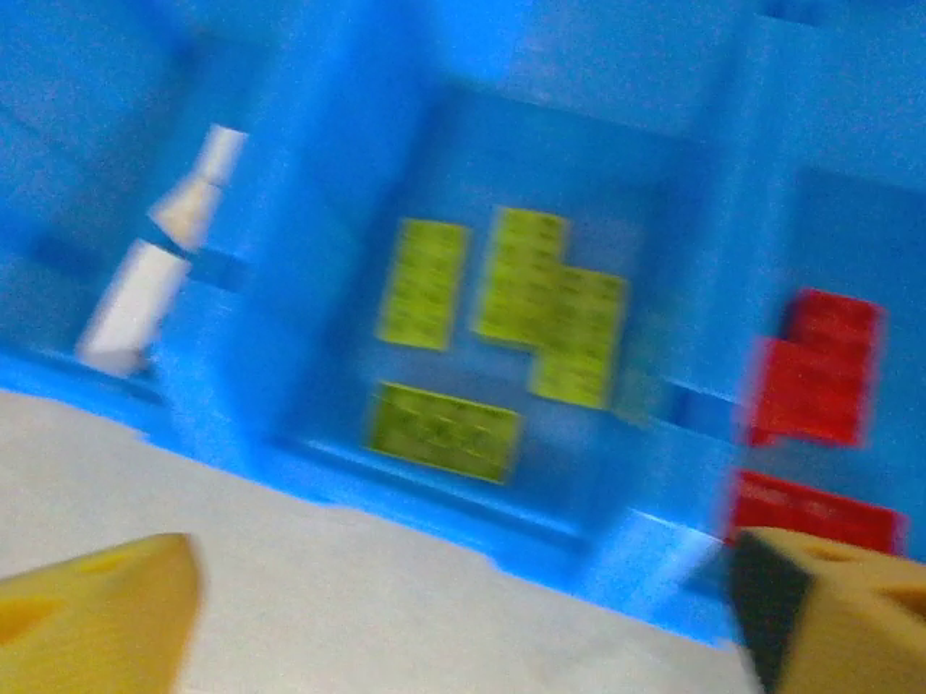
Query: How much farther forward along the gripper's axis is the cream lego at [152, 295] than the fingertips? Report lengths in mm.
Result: 189 mm.
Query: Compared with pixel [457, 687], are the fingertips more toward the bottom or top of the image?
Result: Top.
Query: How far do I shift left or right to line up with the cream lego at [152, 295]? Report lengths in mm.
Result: Left 150 mm.
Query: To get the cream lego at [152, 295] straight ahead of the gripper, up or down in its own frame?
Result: Down.
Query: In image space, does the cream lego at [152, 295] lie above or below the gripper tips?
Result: Above.
